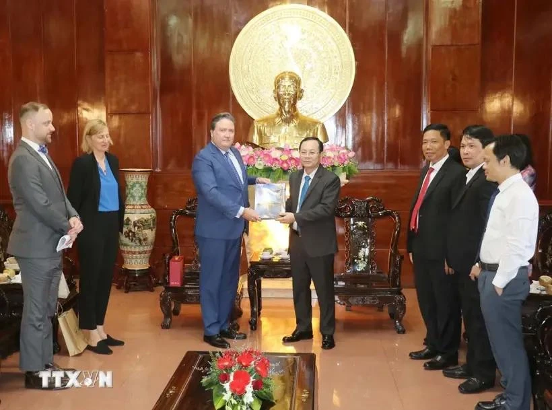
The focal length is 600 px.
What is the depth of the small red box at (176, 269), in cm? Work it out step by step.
Edge pixels: (176, 255), (175, 286)
Real size ≈ 25.1 cm
Apparent size = √((176 − 175)² + (286 − 255)²) = 31 px
Distance from the camera = focal length × real size ÷ apparent size = 600 × 25.1 ÷ 31 = 485.8 cm
